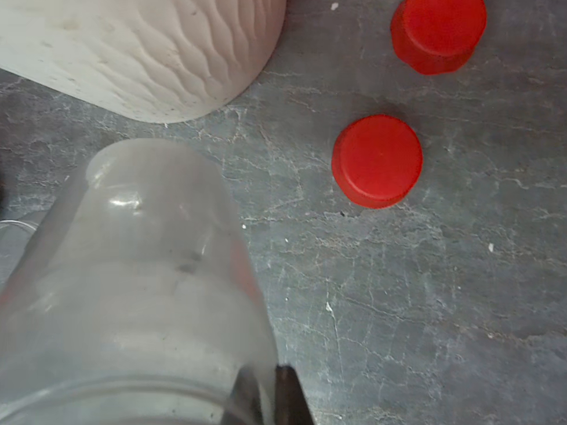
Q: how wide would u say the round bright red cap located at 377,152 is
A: 6.9 cm
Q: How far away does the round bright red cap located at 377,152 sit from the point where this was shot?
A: 30.4 cm
